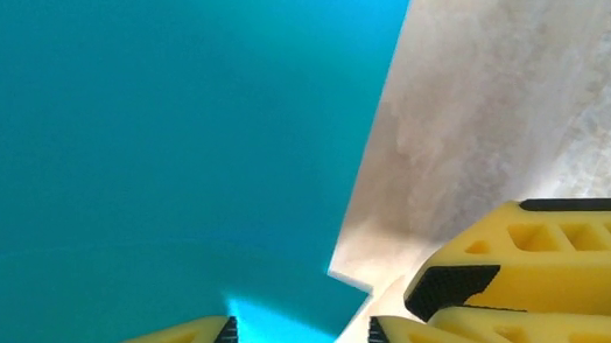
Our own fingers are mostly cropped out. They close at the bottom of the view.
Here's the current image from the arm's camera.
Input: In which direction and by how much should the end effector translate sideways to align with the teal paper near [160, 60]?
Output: 20 millimeters left
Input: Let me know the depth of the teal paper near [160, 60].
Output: 64 millimeters
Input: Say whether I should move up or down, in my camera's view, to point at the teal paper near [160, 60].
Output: up
